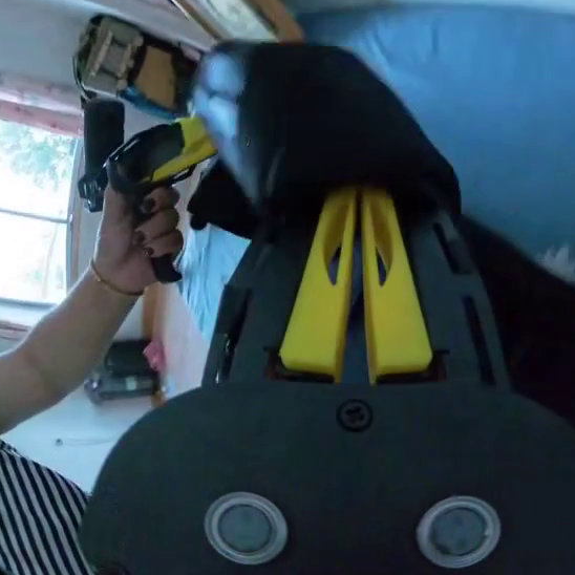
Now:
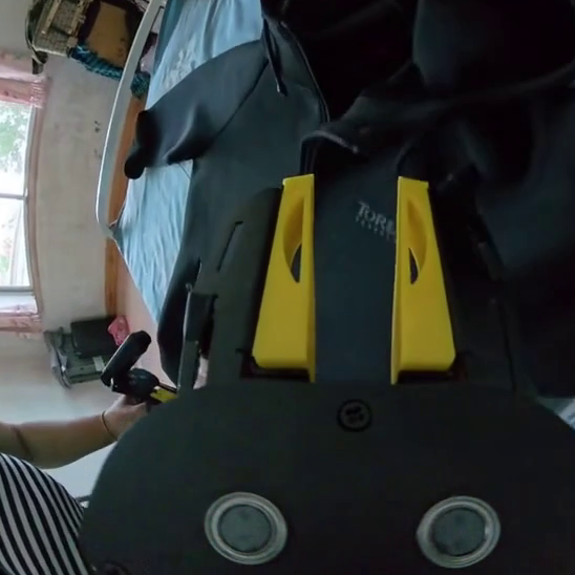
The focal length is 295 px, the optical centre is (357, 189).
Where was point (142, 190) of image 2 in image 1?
[205, 241]
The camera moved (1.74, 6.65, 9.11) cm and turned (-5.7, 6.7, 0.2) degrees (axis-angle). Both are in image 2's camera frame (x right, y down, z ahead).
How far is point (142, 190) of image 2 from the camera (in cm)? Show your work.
Same point in image 1: (205, 241)
Lens distortion: too large to triangulate
Depth by eye: about 58.9 cm
